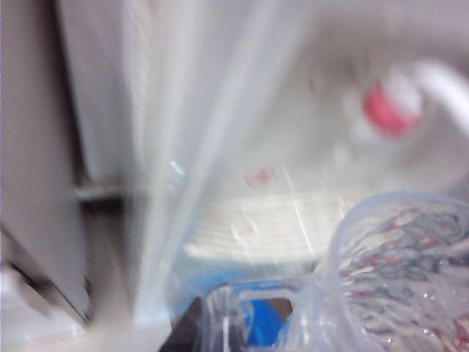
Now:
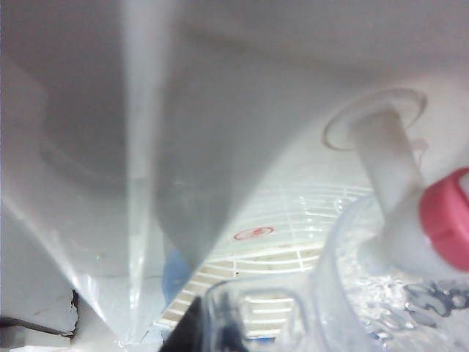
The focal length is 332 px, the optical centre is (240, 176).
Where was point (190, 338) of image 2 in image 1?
on the gripper
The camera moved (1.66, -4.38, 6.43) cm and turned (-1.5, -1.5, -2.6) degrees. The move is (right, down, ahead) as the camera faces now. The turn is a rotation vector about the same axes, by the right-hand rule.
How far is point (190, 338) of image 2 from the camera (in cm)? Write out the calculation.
In image 1: it moves with the camera, so can't triangulate
Depth ~ 7.9 cm
